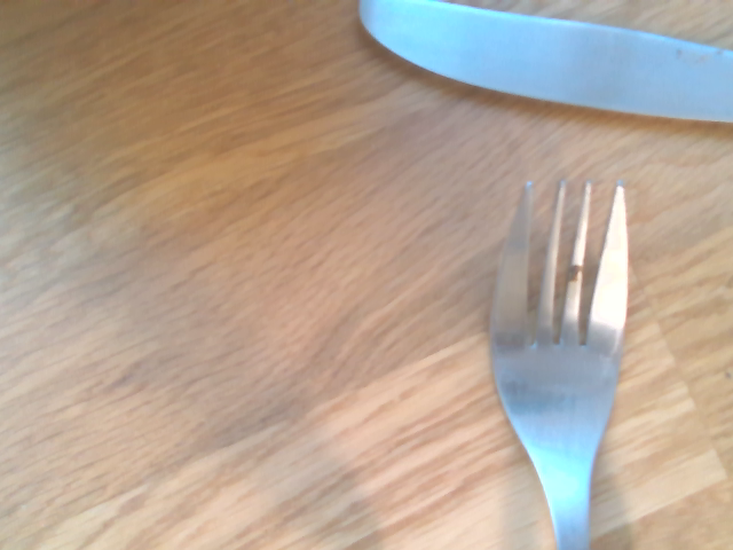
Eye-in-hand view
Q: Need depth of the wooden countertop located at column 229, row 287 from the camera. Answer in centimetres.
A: approx. 15.8 cm
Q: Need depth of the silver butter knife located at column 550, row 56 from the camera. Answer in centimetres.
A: approx. 15.5 cm
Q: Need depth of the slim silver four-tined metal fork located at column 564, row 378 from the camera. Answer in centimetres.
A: approx. 15.3 cm
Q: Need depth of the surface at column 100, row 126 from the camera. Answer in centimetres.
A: approx. 15.9 cm
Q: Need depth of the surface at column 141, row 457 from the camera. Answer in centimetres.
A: approx. 15.5 cm
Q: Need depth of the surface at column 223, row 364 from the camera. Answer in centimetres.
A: approx. 15.6 cm
